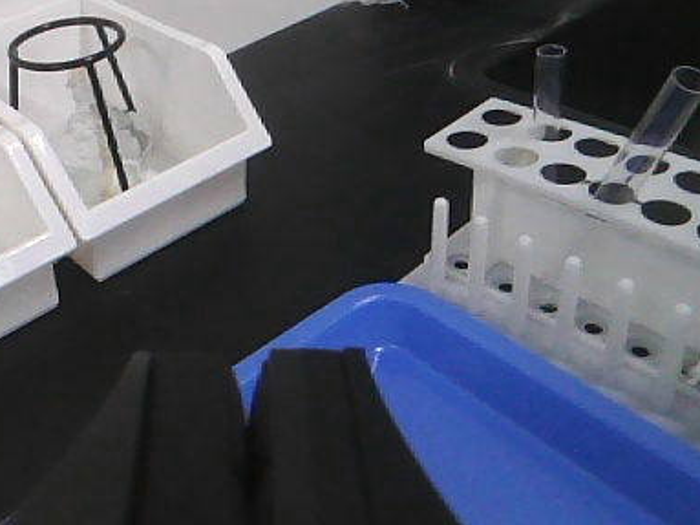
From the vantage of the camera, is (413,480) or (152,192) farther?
(152,192)

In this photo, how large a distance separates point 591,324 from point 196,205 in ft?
0.865

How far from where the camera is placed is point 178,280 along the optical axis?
58.4cm

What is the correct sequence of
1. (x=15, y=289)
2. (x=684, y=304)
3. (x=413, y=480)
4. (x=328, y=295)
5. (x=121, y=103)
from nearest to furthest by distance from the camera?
(x=413, y=480) < (x=684, y=304) < (x=15, y=289) < (x=328, y=295) < (x=121, y=103)

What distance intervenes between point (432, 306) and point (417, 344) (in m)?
0.023

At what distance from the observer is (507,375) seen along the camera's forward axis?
478 mm

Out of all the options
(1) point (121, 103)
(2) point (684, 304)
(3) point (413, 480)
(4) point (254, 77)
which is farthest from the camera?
(4) point (254, 77)

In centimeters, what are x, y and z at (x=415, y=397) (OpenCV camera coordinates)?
(3.4, 7.2, 49.6)

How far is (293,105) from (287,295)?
25.2 centimetres

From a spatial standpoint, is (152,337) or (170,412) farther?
(152,337)

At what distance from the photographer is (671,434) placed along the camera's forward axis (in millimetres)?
438

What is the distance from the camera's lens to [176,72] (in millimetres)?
633

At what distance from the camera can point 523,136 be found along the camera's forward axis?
524 millimetres

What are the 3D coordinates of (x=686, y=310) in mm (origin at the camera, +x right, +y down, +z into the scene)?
(158, 22, 453)

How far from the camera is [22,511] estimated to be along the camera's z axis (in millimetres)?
85

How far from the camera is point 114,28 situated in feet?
1.983

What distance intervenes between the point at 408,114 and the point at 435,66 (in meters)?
0.087

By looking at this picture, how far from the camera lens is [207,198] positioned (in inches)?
24.27

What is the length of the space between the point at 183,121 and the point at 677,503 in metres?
0.404

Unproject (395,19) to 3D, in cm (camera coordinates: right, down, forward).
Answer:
(4.6, -24.3, 89.5)

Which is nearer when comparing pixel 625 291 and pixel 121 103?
pixel 625 291

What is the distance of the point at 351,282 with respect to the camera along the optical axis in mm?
580

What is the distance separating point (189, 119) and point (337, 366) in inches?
21.65
